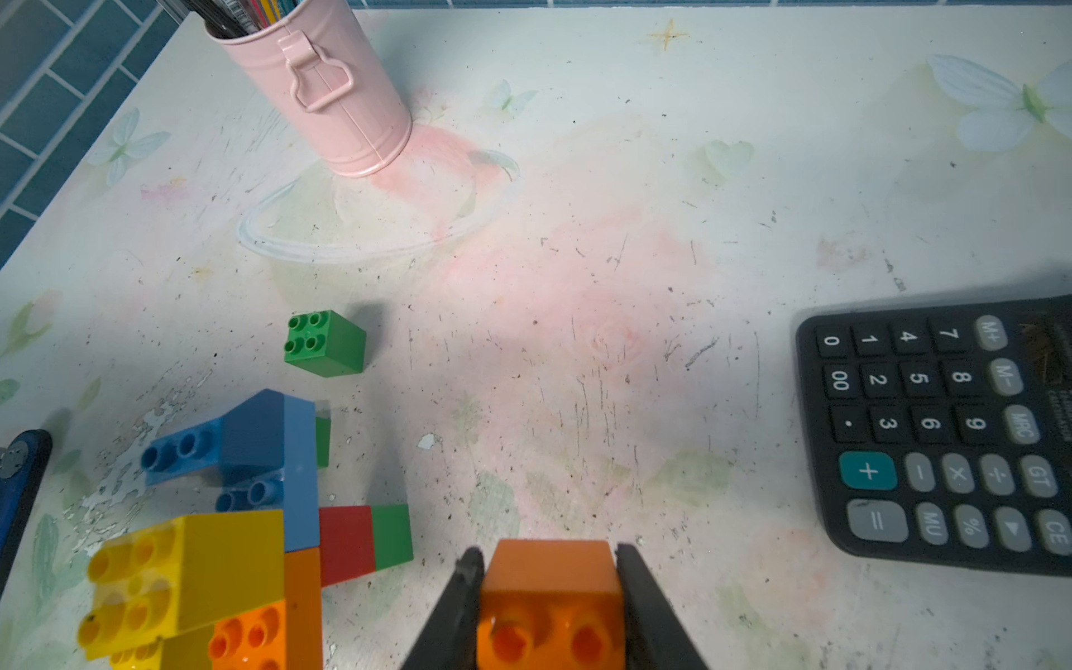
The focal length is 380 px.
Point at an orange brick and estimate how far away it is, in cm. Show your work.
Location: (551, 603)
Edges: (480, 604), (624, 604)
Apparent span = 624 − 480 = 144 px
Physical span ≈ 2.8 cm
Depth = focal length × physical span / apparent span = 380 × 2.8 / 144 = 7.4 cm
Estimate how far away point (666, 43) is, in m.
0.340
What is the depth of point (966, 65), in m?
0.275
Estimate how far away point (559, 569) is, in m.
0.081
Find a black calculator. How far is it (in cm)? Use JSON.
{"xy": [939, 429], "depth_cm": 19.0}
